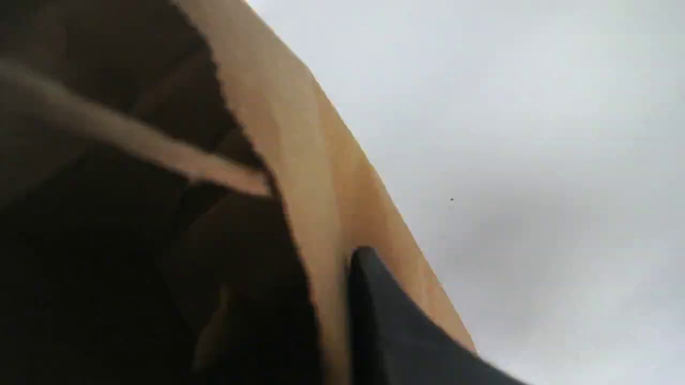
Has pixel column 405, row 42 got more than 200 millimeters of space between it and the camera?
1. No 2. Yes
2
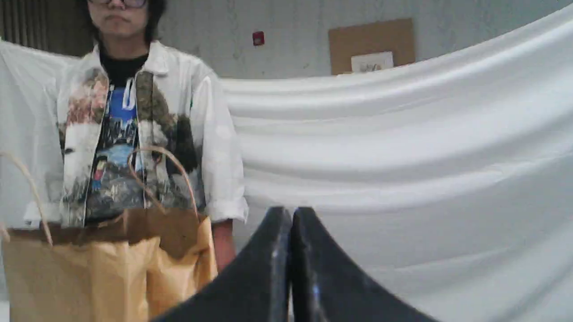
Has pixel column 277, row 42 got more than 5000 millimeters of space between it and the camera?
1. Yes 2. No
2
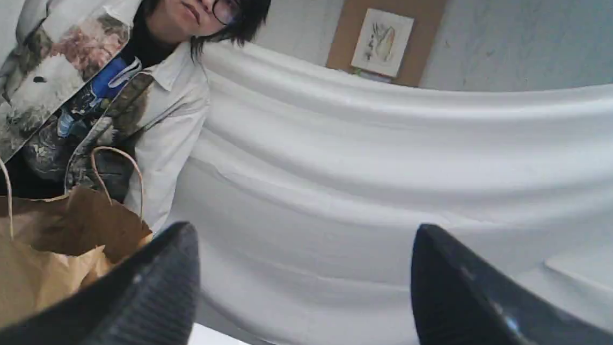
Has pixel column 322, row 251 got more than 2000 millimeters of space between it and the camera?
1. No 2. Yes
1
